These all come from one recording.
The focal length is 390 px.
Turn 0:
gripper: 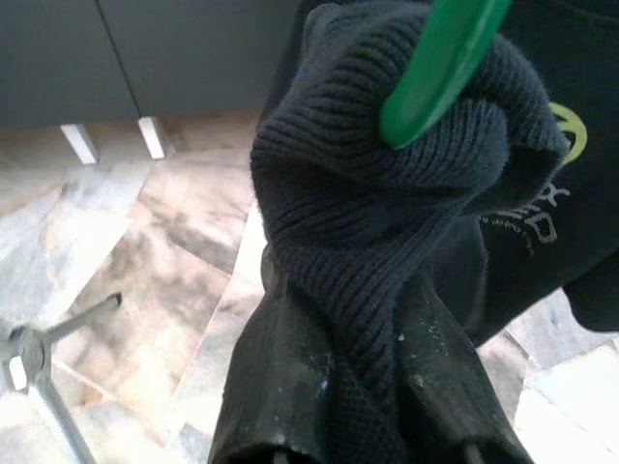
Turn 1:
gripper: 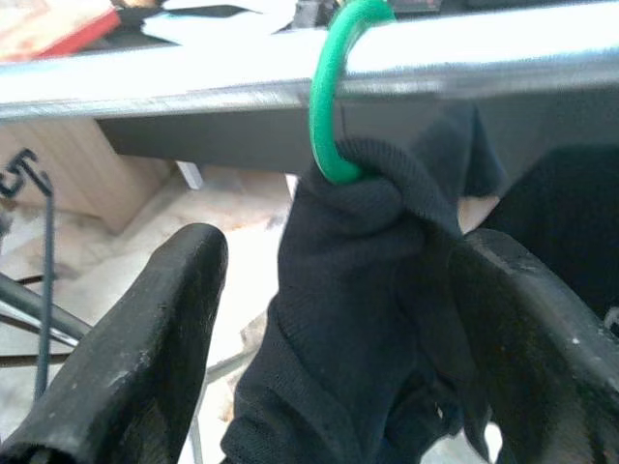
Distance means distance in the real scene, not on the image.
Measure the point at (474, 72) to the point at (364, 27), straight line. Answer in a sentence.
The 3D distance between the point at (474, 72) and the point at (364, 27) comes to 2.9 cm.
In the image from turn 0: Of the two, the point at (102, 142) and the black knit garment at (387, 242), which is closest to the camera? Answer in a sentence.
Of the point at (102, 142) and the black knit garment at (387, 242), nearest the camera position is the black knit garment at (387, 242).
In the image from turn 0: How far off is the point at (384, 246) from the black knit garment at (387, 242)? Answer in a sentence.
The point at (384, 246) lies at a distance from the black knit garment at (387, 242) of about 0.1 cm.
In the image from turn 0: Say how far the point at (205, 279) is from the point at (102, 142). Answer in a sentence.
In the real scene, the point at (205, 279) and the point at (102, 142) are separated by 58.0 cm, point to point.
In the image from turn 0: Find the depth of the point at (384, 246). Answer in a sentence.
The point at (384, 246) has a depth from the camera of 6.3 cm.
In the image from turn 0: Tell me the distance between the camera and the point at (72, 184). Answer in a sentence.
The point at (72, 184) lies at roughly 104.5 cm from the camera.
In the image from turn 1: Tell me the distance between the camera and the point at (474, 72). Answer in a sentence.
Measured from the camera, the point at (474, 72) is 9.4 cm away.
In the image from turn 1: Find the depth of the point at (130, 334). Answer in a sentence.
The depth of the point at (130, 334) is 5.9 cm.
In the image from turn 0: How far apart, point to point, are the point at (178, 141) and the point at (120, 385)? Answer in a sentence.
The estimated distance from the point at (120, 385) to the point at (178, 141) is 70.9 cm.
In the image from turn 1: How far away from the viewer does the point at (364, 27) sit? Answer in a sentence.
The point at (364, 27) appears at a camera distance of 9.5 cm.
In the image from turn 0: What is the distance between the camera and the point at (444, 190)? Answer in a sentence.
In camera coordinates, the point at (444, 190) has a depth of 6.1 cm.
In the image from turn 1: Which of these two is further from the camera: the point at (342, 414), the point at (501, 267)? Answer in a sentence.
Of the pair the point at (342, 414) and the point at (501, 267), the one farther out is the point at (342, 414).
